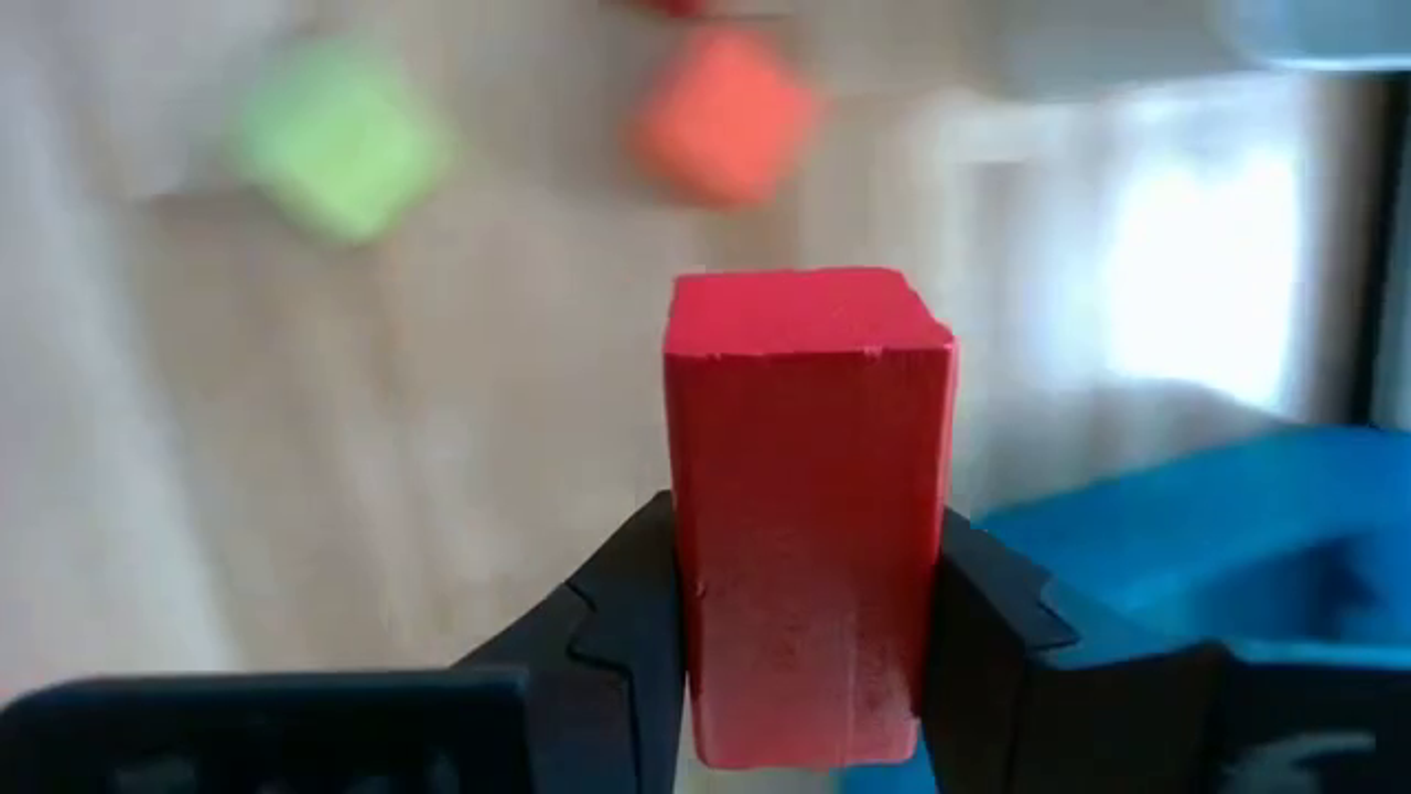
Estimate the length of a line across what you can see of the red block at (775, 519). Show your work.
True span ≈ 2.7 cm
Endpoints: (680, 524), (940, 513)
Span in pixels = sqrt((940 - 680)^2 + (524 - 513)^2) = 260 px
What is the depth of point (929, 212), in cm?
22.6
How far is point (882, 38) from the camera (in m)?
0.208
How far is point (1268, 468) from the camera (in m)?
0.267
